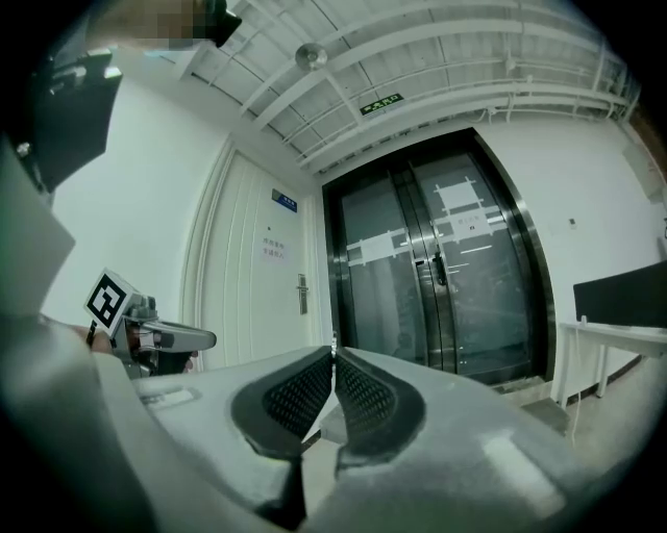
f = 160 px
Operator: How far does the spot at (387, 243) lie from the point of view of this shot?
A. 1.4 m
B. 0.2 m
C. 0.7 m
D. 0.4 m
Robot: A
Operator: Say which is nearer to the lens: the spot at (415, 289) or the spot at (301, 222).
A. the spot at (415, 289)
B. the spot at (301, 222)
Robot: A
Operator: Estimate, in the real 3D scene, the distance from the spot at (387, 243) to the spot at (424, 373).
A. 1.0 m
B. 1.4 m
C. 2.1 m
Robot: B
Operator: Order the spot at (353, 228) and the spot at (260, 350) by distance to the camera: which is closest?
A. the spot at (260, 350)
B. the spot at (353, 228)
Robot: A
